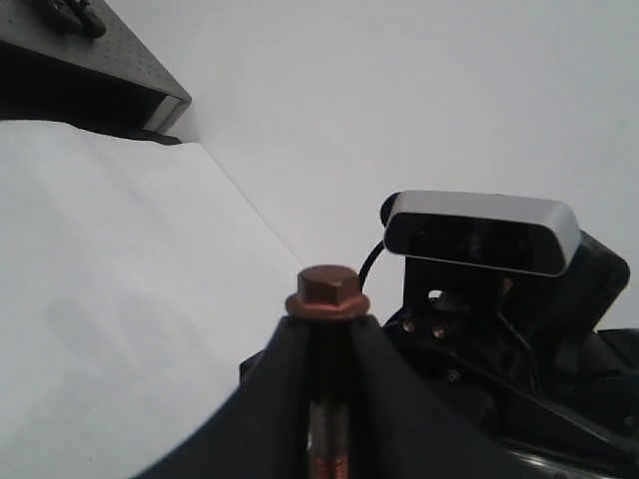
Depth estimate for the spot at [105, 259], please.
About 453 millimetres
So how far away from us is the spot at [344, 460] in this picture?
About 113 millimetres
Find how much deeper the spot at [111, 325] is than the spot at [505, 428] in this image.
About 217 millimetres
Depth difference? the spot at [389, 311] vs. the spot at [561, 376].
About 524 millimetres
